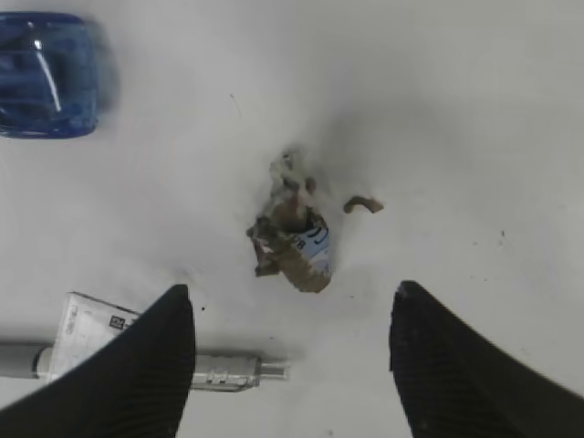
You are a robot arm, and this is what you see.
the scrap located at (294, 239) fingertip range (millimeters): 20
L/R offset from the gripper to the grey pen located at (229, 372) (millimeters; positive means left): +22
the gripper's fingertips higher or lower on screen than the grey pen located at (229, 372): higher
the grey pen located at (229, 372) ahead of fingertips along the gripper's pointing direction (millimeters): 28
